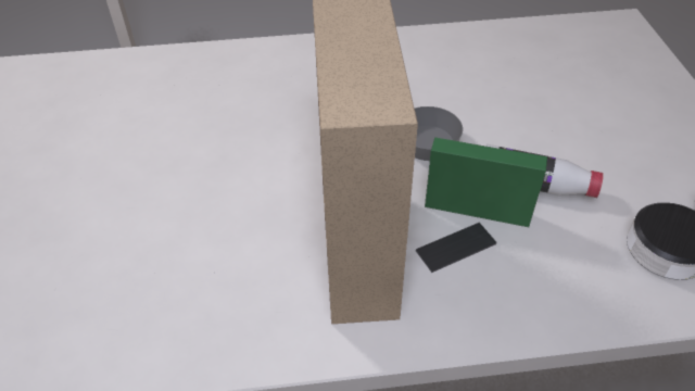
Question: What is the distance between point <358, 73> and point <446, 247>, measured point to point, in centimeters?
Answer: 27.3

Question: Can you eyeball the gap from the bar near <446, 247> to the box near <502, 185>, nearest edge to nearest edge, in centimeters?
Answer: 0.9

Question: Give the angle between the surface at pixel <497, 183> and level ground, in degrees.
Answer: 90

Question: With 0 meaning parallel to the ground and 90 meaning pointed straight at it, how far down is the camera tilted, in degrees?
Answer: 47

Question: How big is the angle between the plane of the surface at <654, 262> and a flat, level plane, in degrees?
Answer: 90

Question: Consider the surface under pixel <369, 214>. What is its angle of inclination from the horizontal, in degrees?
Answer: 90

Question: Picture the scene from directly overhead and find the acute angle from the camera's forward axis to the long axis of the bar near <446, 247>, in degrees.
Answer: 64

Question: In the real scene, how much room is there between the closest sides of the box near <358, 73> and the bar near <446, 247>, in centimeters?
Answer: 2.8

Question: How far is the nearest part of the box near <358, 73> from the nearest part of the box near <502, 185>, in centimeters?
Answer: 4.7

